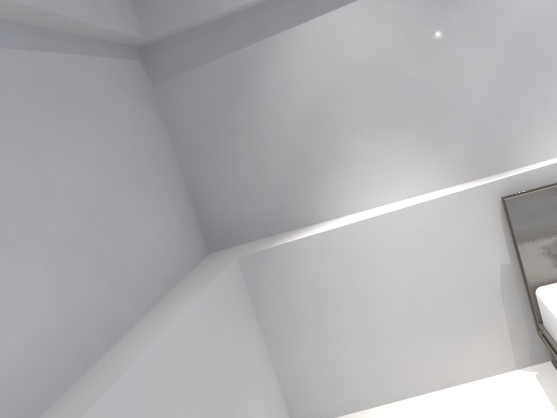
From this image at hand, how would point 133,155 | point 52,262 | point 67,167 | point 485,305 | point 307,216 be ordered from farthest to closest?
point 307,216 > point 485,305 > point 133,155 > point 67,167 > point 52,262

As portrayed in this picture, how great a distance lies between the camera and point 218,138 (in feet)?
9.38

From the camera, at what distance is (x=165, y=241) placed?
8.19ft

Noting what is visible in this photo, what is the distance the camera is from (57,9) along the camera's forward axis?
6.27 feet

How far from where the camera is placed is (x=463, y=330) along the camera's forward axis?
267 centimetres

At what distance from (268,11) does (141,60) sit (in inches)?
26.4

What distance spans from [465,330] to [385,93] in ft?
3.86

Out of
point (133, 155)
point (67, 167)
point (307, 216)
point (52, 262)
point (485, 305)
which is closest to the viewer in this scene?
point (52, 262)

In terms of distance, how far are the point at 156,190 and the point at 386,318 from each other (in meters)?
1.22

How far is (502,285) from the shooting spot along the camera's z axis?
8.62 ft

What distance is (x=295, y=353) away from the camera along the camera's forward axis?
2729 millimetres

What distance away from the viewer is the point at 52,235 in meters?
1.73

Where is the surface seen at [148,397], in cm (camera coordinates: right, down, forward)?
(-38, 55, 167)

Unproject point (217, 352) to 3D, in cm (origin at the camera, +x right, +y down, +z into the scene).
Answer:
(-23, 55, 220)

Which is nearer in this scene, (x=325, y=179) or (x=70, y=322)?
(x=70, y=322)

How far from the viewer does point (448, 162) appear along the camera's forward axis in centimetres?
270

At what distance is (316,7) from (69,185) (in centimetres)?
145

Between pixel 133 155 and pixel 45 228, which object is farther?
pixel 133 155

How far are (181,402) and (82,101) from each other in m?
1.15

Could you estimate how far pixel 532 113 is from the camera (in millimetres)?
2602

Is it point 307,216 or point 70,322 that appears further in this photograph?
point 307,216

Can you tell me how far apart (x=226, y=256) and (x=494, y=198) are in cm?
127

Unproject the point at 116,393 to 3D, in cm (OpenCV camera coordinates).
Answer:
(-44, 50, 153)
